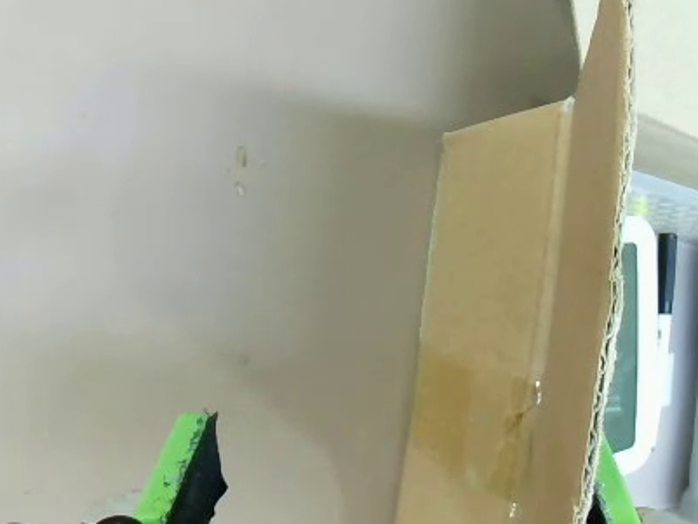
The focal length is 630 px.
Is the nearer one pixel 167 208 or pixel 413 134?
pixel 167 208

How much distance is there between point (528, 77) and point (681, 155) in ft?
0.347

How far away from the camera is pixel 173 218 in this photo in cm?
27.2

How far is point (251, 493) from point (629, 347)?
0.652 feet

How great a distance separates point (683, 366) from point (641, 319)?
0.428 ft

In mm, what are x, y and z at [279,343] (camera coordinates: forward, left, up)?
(291, 32, -38)

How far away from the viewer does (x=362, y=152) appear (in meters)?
0.304

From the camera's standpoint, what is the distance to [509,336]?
0.246m

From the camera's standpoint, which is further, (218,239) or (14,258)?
(218,239)

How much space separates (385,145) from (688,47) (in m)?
0.155

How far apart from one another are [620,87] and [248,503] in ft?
0.810

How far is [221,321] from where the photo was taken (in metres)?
0.281

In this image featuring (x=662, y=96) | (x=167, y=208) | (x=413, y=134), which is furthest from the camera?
(x=413, y=134)

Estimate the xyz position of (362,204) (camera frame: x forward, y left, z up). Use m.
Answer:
(0.305, -0.007, 0.028)

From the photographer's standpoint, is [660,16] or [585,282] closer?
[585,282]

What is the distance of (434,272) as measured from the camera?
31.4 centimetres

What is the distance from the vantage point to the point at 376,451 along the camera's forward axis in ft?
1.019

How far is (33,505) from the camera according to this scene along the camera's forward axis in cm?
24.9

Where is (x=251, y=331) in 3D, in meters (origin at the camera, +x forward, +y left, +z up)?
(0.286, 0.045, -0.032)

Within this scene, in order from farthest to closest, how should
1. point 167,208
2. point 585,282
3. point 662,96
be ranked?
point 167,208 > point 662,96 > point 585,282

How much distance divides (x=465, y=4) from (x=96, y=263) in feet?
0.765

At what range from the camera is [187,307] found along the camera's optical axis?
276 millimetres

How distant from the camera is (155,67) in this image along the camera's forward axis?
267 mm
